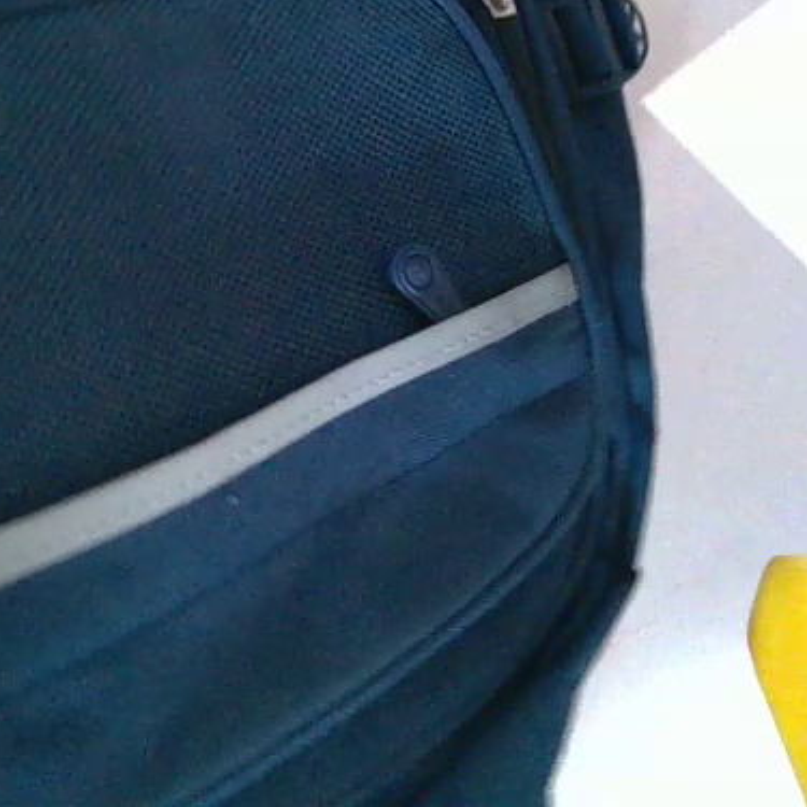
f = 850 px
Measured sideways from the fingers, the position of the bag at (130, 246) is 4 centimetres to the left.
